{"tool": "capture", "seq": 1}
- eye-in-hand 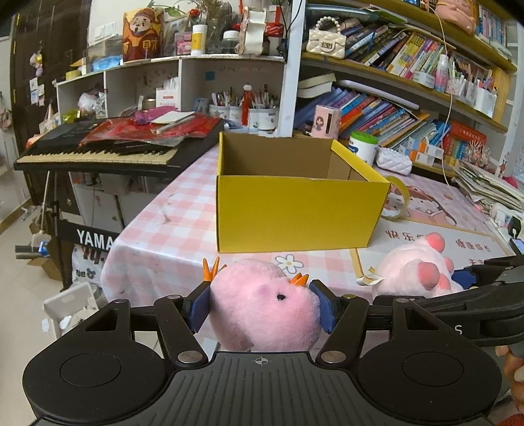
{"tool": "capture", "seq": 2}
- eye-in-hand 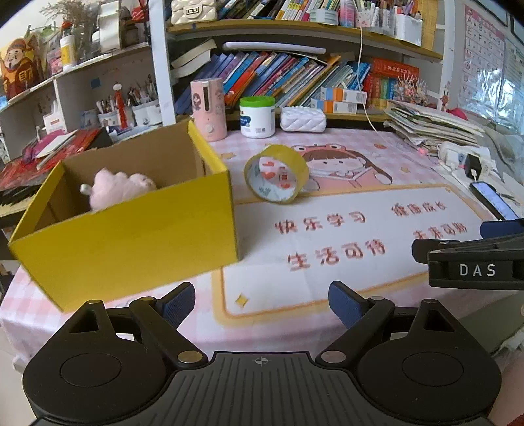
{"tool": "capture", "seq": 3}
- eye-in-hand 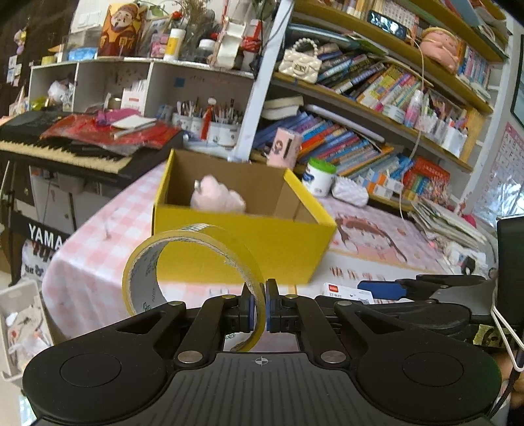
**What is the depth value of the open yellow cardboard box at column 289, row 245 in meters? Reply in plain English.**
It's roughly 0.318 meters from the lens.

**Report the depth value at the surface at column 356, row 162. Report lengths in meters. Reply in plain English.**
It's 0.842 meters away.

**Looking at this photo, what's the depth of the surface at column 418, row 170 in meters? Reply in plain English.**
It's 0.850 meters away.

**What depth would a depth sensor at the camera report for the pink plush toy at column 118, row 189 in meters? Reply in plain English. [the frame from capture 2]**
I'd estimate 0.300 meters.

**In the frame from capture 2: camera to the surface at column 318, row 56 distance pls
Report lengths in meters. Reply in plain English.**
0.621 meters or so.

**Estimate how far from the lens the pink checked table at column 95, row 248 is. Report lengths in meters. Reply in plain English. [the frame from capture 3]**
Somewhere near 0.305 meters.

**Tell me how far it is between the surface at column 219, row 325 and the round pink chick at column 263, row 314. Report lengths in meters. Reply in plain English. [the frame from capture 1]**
That's roughly 0.027 meters.

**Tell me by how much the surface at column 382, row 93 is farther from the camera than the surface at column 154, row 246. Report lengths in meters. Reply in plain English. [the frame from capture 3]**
Around 0.590 meters deeper.

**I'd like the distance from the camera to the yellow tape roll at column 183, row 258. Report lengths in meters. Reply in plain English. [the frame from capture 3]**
Approximately 0.290 meters.

